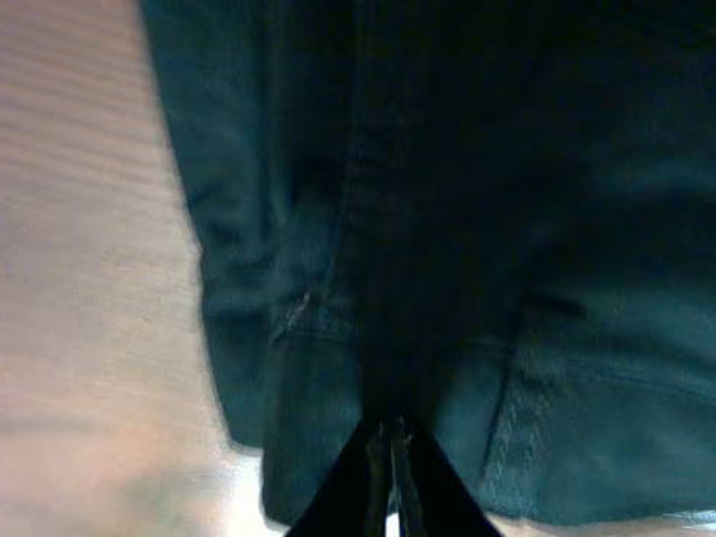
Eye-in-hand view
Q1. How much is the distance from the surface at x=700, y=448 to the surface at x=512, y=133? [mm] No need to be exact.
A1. Roughly 103 mm

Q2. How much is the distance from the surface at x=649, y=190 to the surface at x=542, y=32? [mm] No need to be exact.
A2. Roughly 41 mm

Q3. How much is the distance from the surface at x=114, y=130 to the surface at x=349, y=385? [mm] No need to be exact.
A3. Roughly 80 mm

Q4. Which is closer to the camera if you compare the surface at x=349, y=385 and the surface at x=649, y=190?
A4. The surface at x=649, y=190

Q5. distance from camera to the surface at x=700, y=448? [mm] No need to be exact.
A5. Roughly 125 mm

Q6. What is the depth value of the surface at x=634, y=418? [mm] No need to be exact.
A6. Roughly 123 mm

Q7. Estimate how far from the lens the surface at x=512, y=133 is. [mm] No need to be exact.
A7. Roughly 96 mm

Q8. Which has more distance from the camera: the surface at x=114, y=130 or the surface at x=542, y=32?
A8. The surface at x=114, y=130

